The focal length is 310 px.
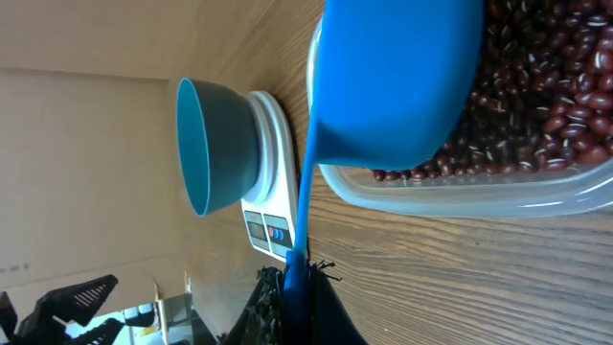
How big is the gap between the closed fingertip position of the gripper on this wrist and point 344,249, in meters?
0.218

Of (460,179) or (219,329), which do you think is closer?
(460,179)

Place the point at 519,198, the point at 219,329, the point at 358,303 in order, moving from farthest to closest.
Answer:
the point at 219,329 → the point at 358,303 → the point at 519,198

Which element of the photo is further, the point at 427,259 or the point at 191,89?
the point at 191,89

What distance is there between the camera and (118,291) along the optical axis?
981 millimetres

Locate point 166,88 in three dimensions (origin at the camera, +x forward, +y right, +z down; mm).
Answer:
(1050, -467, -280)

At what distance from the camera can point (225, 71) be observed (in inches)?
21.76

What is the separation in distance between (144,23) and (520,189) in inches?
31.27

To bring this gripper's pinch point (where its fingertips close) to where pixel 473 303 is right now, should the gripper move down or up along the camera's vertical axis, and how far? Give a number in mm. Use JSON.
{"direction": "down", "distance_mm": 49}

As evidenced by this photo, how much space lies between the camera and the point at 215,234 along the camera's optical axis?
0.721 m

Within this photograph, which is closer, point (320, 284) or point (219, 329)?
point (320, 284)

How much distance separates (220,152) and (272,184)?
7.9 centimetres

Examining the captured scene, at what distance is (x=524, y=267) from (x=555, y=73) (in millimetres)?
107

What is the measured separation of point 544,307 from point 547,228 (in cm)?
4.2

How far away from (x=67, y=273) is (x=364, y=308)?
989 millimetres

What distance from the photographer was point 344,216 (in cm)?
30.0

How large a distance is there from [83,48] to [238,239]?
2.060 ft

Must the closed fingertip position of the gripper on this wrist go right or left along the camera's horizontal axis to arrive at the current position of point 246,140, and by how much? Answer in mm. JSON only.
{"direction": "left", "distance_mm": 61}

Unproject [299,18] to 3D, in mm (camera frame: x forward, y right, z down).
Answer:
(333, -5, -164)

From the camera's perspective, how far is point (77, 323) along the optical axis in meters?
0.431

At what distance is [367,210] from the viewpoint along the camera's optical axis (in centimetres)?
27.2

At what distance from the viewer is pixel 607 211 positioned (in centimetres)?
13.7

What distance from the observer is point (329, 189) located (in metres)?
0.316

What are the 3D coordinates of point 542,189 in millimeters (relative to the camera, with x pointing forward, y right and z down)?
(102, 79, 6)

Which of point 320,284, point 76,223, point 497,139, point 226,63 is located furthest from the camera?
point 76,223

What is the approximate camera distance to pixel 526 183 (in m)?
0.110

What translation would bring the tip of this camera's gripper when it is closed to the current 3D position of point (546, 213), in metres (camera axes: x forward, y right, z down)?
(0.003, 0.078, -0.021)
